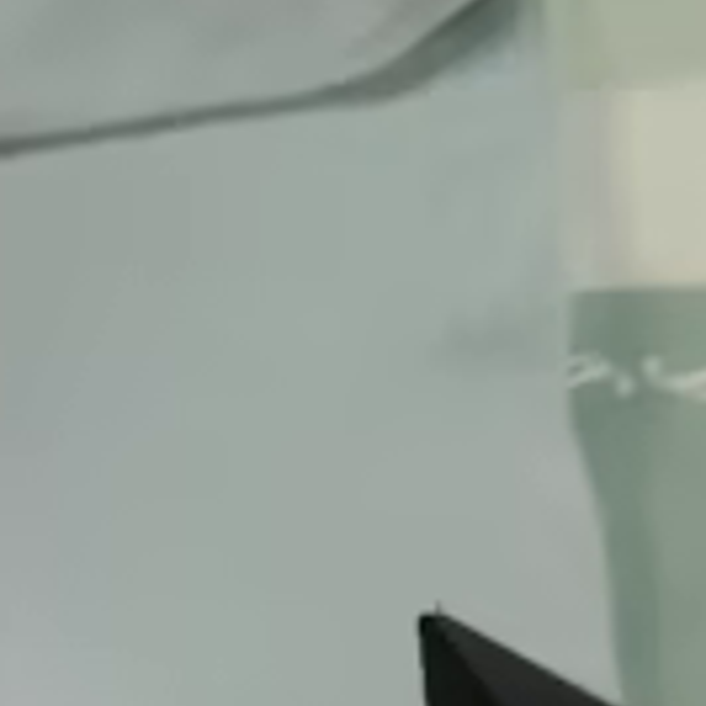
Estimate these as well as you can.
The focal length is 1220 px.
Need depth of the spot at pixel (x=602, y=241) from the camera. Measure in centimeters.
25.0 centimeters
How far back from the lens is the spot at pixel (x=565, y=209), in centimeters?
25.1 centimeters
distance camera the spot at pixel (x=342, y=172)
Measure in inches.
10.3 inches
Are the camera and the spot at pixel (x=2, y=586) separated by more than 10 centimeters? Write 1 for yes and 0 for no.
1
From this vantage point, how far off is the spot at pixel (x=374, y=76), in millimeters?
252 millimeters
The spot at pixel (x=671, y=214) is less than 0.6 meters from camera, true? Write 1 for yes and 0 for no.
1
